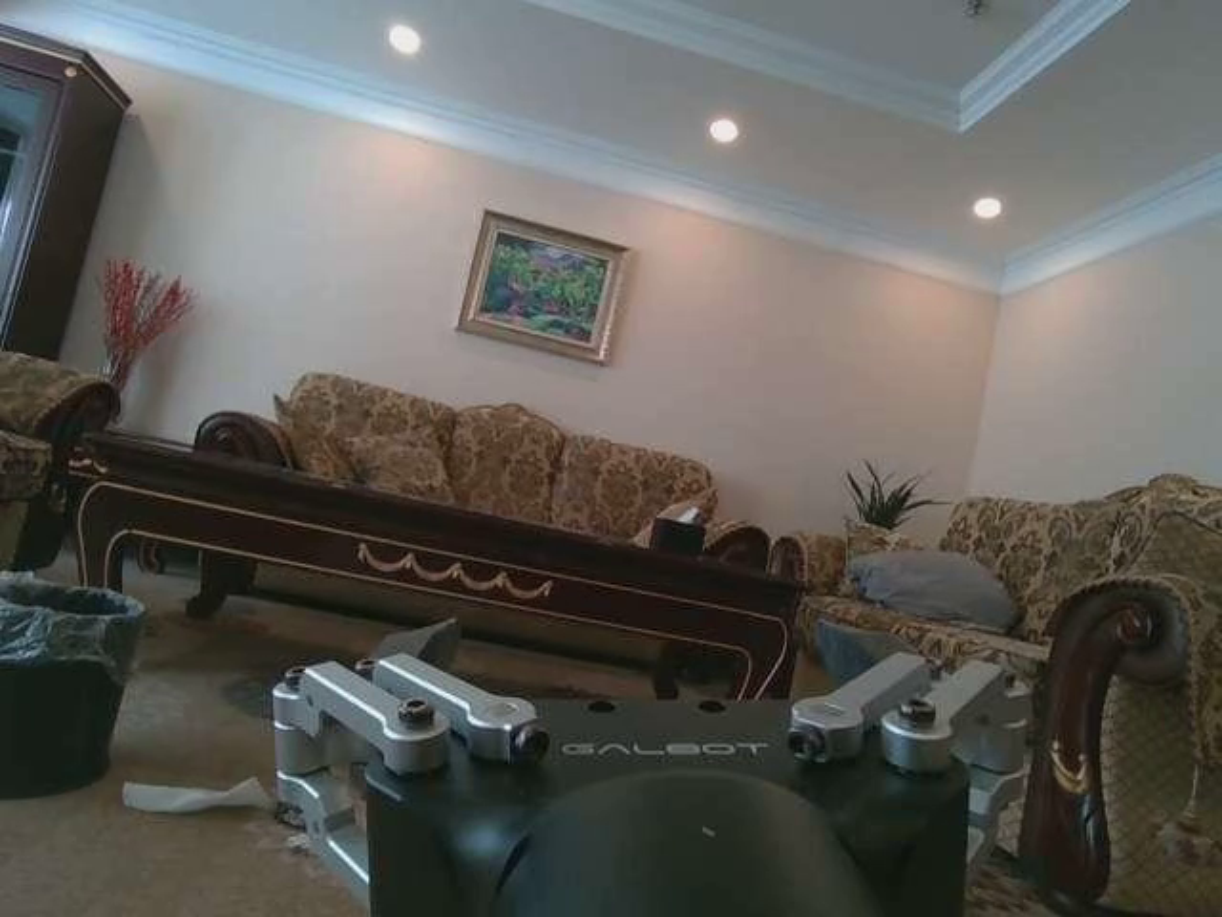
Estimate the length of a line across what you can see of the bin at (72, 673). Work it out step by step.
True span ≈ 32.8 cm
Edges: (72, 587), (72, 789)
Span in pixels = 789 - 587 = 202 px
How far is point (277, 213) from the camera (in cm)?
375.0
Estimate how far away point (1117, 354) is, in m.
3.404
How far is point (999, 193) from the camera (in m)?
3.676
